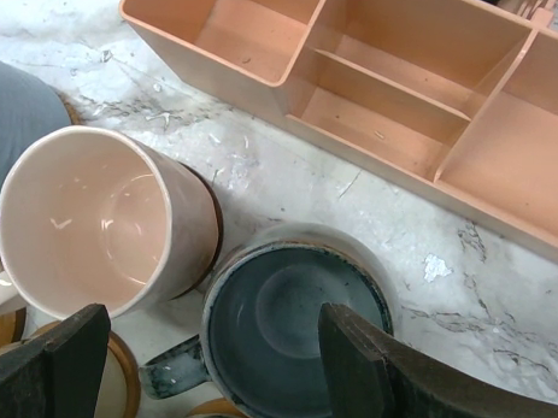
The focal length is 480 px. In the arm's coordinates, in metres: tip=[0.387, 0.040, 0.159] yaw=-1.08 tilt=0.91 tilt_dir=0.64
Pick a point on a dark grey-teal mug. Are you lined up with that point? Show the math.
Dark grey-teal mug: at (254, 347)
Where the gripper would land, going straight down: (255, 291)
Gap right in the picture: about 0.000 m
Gap up in the picture: about -0.028 m
Picture right, in the arm's axes = (cos(yaw), sin(yaw)) = (cos(-1.08), sin(-1.08)) = (0.471, -0.882)
Picture up, in the arm's axes = (-sin(yaw), cos(yaw)) = (0.882, 0.471)
Move = gap right * picture right + gap up * picture up = 0.000 * (0.471, -0.882) + (-0.028) * (0.882, 0.471) = (-0.025, -0.013) m
Goal = tip + move = (0.387, 0.040) + (-0.025, -0.013) = (0.362, 0.027) m
Length of the move = sqrt((-0.025)^2 + (-0.013)^2) = 0.028 m
Lined up (within 0.02 m)? 0.028 >= 0.02, so no
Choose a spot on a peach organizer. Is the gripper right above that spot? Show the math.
Peach organizer: at (447, 92)
Where the gripper would land, going straight down: (255, 291)
Gap right in the picture: about 0.103 m
Gap up in the picture: about 0.107 m
Picture right, in the arm's axes = (cos(yaw), sin(yaw)) = (cos(-1.08), sin(-1.08)) = (0.471, -0.882)
Picture up, in the arm's axes = (-sin(yaw), cos(yaw)) = (0.882, 0.471)
Move = gap right * picture right + gap up * picture up = 0.103 * (0.471, -0.882) + 0.107 * (0.882, 0.471) = (0.143, -0.040) m
Goal = tip + move = (0.387, 0.040) + (0.143, -0.040) = (0.530, 0.000) m
Length of the move = sqrt(0.143^2 + (-0.040)^2) = 0.148 m
Lined up (within 0.02 m)? 0.148 >= 0.02, so no
